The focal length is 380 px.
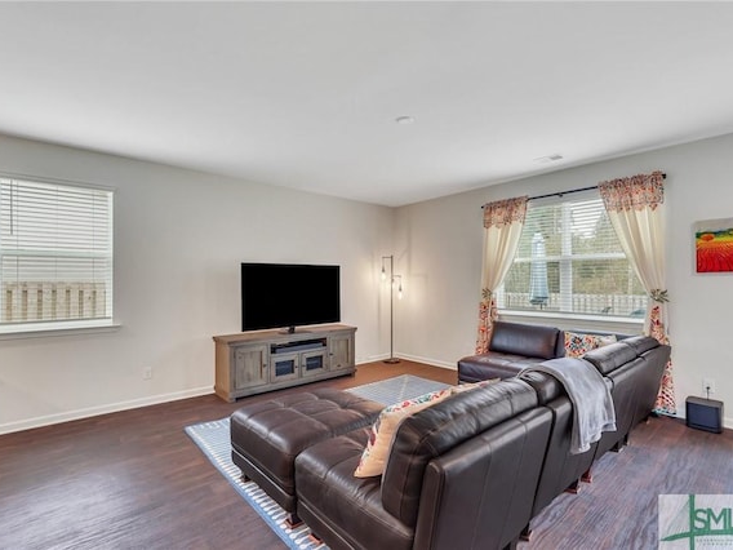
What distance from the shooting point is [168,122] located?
312cm

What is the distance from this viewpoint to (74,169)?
3.75 m

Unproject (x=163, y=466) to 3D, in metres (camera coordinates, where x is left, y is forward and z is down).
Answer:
(1.46, 2.76, 1.39)

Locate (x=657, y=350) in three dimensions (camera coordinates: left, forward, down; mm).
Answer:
(-2412, 3029, 625)

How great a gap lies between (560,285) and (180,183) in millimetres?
4669

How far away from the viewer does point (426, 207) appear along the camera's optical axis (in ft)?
19.7

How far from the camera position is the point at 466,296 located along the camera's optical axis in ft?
17.7

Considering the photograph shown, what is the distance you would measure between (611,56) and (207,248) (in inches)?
166

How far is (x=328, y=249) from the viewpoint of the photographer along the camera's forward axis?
569 centimetres

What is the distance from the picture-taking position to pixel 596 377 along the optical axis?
6.95 ft

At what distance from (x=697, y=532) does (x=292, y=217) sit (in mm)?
4893

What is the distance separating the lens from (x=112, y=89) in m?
2.59

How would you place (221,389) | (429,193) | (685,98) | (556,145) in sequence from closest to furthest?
(685,98) → (556,145) → (221,389) → (429,193)

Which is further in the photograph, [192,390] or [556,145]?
[192,390]

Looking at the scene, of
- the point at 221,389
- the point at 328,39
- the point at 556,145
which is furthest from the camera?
the point at 221,389

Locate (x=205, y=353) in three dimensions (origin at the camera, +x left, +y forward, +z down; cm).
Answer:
(191, 454, 93)

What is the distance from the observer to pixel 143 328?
4107mm

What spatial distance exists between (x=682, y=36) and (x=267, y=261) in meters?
4.45

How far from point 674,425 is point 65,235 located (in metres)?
6.03

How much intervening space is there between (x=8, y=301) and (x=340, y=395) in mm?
3144

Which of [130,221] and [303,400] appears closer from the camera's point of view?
[303,400]

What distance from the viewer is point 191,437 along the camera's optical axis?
3271mm

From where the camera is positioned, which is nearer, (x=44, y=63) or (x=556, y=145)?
(x=44, y=63)
